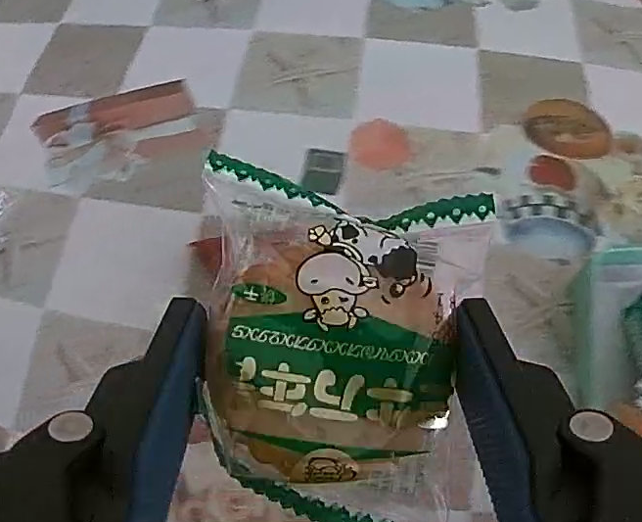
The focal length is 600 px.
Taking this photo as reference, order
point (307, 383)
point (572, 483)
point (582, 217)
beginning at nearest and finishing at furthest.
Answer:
point (572, 483) < point (307, 383) < point (582, 217)

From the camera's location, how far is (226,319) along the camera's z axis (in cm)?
11.1

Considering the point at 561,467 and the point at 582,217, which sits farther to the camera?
the point at 582,217

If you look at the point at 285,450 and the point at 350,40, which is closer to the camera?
the point at 285,450

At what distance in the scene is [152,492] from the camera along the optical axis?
79 millimetres

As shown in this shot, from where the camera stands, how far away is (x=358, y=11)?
0.341m

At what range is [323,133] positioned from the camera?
304 mm

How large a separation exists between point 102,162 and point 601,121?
0.895ft

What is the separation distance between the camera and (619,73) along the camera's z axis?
0.316 meters

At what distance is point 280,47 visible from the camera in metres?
0.329

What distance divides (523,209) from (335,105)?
11.2 centimetres

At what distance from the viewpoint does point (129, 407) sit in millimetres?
84

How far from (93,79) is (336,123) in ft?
0.481

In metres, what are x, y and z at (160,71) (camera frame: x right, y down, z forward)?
(-0.093, -0.106, 0.324)

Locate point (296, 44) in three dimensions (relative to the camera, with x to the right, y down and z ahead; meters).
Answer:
(-0.015, -0.124, 0.330)

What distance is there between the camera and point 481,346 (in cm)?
10.0

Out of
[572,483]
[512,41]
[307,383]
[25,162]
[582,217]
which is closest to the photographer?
[572,483]

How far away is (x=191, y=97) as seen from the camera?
1.035ft

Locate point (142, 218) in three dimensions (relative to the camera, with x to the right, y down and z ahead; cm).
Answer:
(-8.7, -1.9, 28.6)

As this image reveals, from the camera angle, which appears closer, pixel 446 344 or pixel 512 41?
pixel 446 344

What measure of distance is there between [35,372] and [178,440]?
0.195 m

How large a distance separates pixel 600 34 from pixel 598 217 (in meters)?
0.135
